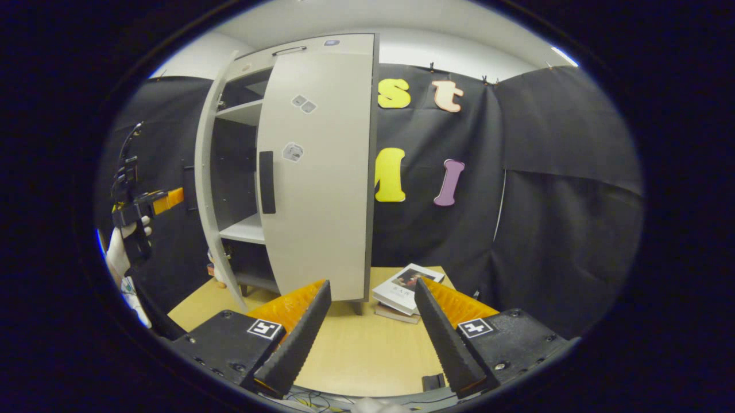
Checking: how far is the spot at <433, 166> from the tall pale-grey cabinet seen at <313, 172>? Answer in a sentence. The distance of the spot at <433, 166> from the tall pale-grey cabinet seen at <313, 172> is about 74.8 cm.
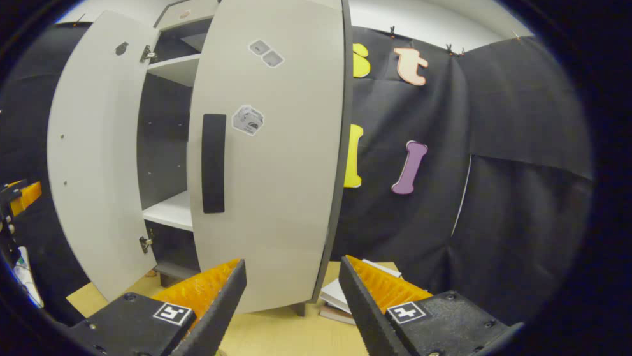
Checking: how far is the spot at <287, 326> from the spot at <322, 121>? Answer in a sentence. The distance of the spot at <287, 326> from the spot at <322, 121> is about 64.5 cm.
